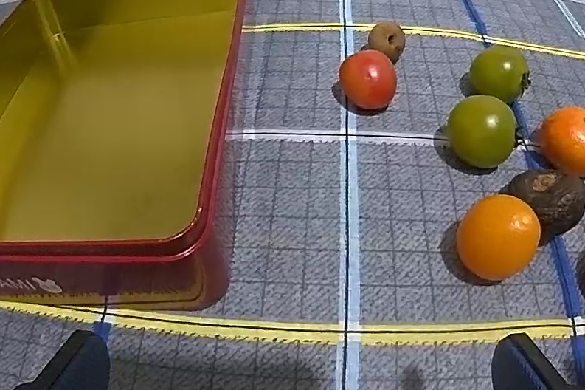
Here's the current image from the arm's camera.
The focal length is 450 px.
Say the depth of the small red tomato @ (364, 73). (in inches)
9

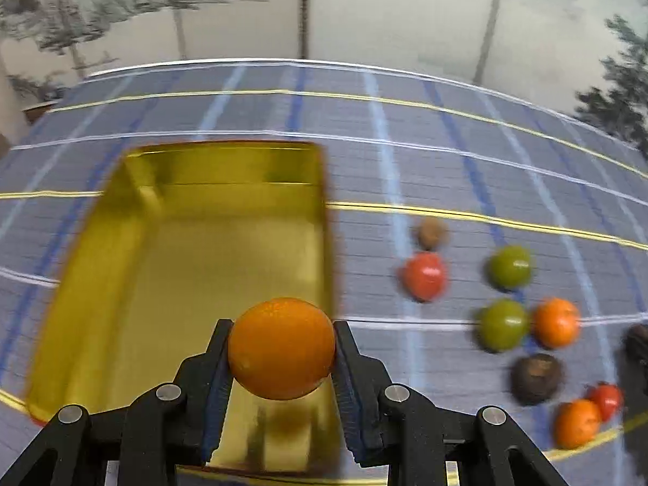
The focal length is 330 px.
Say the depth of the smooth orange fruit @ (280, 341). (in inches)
4

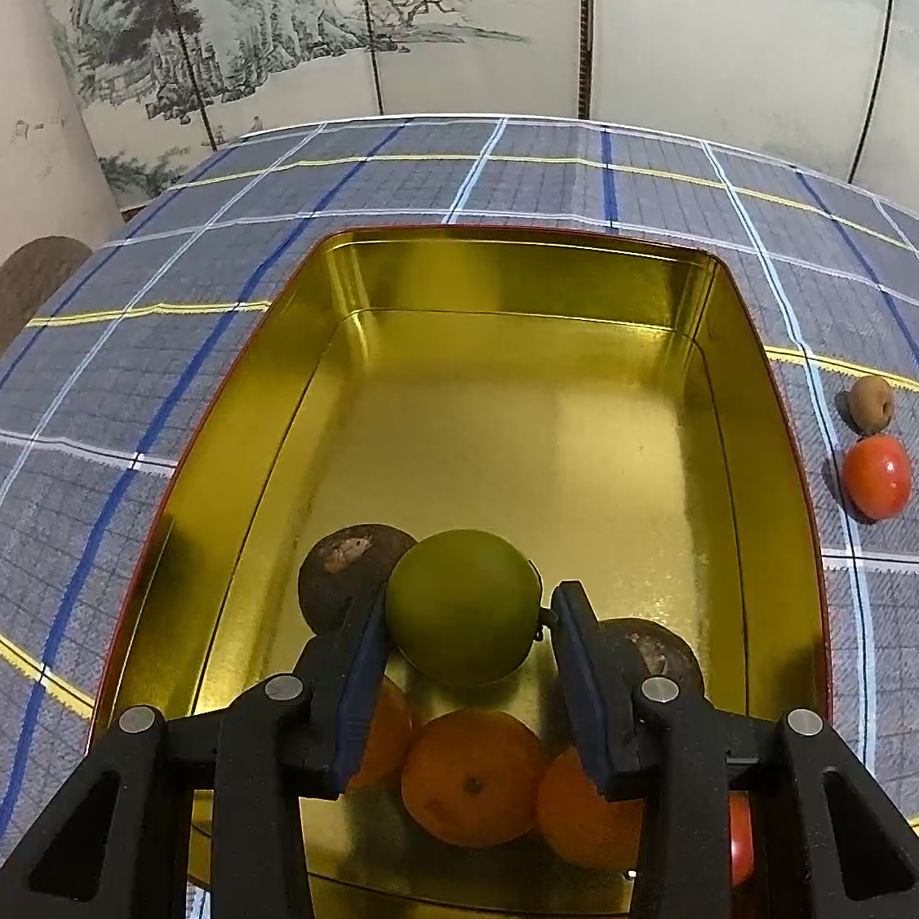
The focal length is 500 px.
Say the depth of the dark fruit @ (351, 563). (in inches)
5

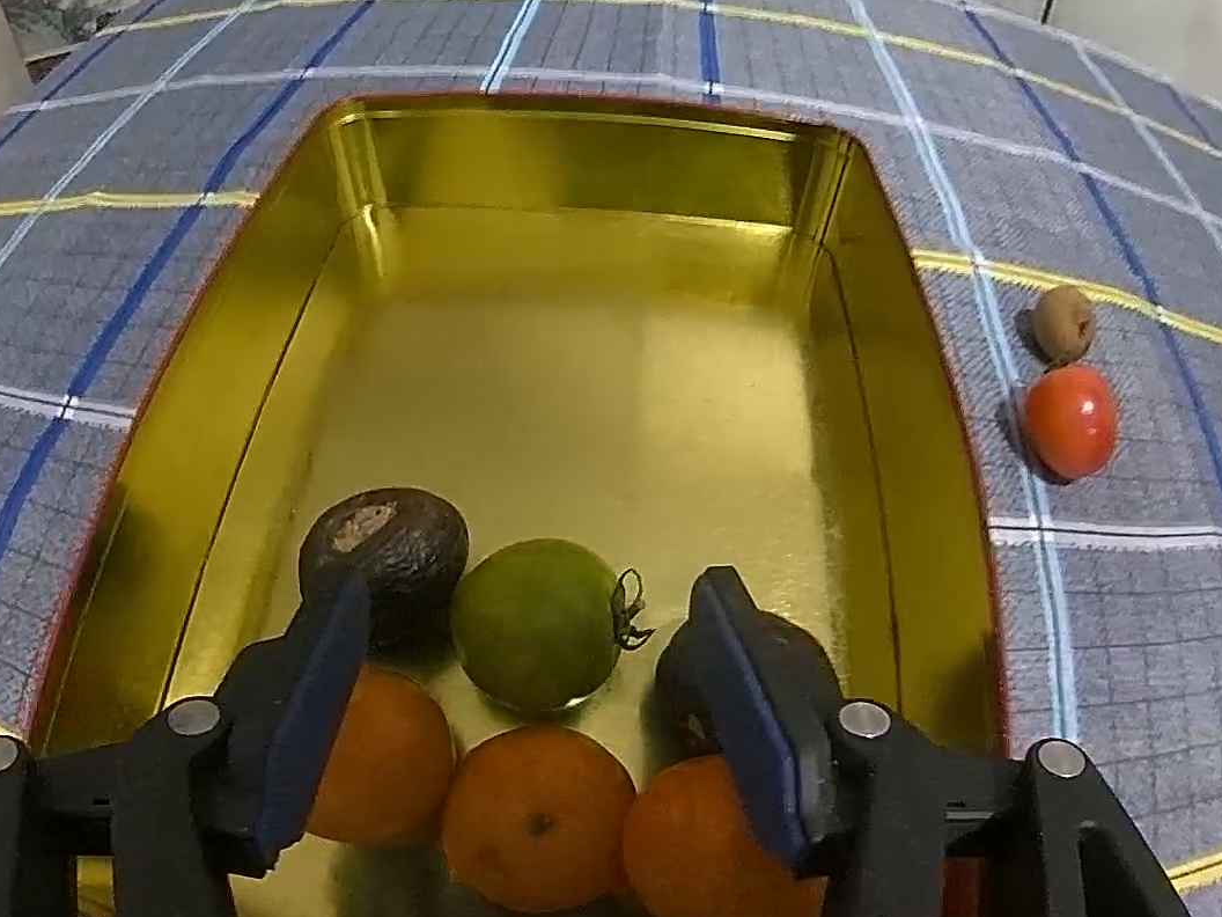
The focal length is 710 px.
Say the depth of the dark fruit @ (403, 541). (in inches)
6

